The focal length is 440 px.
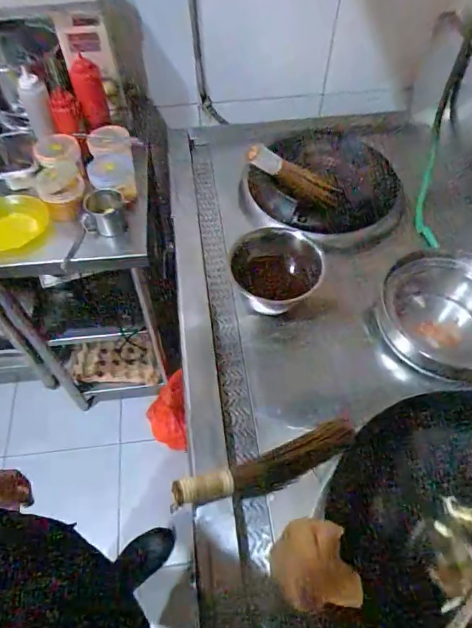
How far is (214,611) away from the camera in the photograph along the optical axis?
69.4 cm

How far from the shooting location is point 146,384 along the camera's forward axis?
1.534 m

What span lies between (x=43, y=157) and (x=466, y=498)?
109.6 cm

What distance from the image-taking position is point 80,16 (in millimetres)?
911

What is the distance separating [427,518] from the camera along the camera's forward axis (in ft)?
2.268

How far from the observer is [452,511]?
2.272 feet

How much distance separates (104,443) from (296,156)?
1162 mm

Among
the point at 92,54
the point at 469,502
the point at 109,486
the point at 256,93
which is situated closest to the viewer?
the point at 469,502

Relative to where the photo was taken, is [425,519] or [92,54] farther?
[92,54]

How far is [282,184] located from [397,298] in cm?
40.9

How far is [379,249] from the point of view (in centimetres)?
108.6

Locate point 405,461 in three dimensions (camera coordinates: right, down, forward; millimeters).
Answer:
(282, 244, 730)

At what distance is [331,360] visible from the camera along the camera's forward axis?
106.4 cm

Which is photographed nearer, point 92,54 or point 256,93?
point 92,54

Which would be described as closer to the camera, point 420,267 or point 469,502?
point 469,502

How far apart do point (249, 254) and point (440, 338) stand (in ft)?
1.588

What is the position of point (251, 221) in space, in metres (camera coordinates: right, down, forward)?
(0.044, -0.260, 1.221)

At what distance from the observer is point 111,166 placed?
99.8cm

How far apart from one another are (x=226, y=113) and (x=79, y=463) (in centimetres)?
127.5

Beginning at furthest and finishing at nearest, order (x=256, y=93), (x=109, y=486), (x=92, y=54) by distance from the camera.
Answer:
1. (x=109, y=486)
2. (x=256, y=93)
3. (x=92, y=54)

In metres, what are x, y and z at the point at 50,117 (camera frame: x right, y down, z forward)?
(-0.445, -0.472, 1.040)

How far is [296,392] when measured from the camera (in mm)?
1105

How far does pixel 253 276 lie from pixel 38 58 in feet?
2.226
